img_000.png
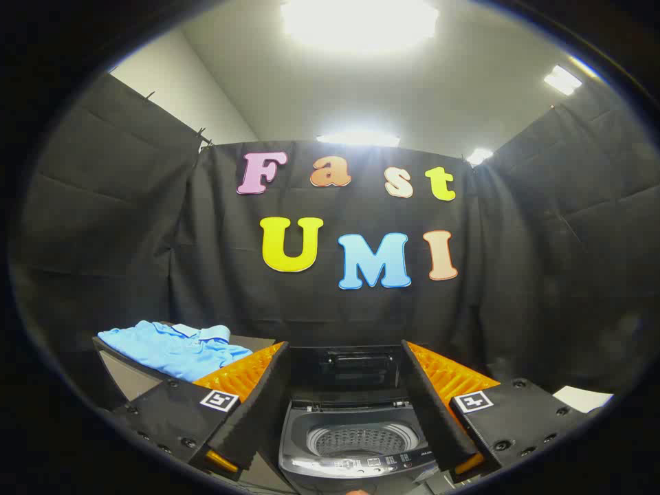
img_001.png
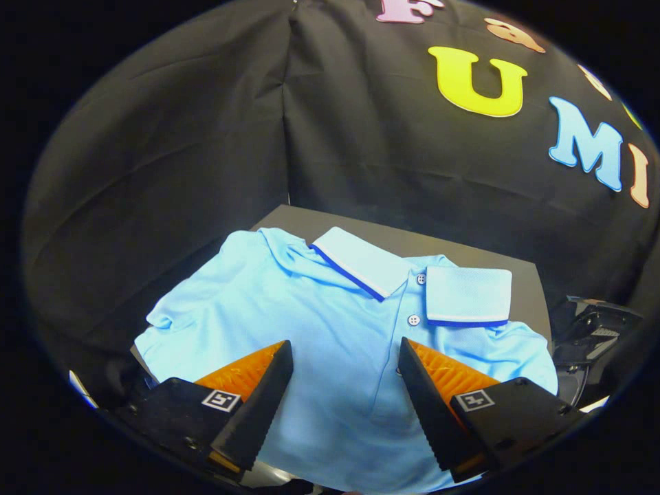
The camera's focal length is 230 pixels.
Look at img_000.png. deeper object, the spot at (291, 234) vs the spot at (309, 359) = The spot at (291, 234)
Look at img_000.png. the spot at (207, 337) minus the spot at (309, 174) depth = -83.5 centimetres
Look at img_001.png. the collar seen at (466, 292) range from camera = 14.2 centimetres
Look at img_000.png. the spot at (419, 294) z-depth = 99.6 centimetres
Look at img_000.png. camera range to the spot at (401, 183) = 119.1 centimetres
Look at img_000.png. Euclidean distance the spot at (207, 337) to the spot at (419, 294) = 92.3 centimetres
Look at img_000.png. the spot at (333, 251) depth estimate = 108.3 centimetres
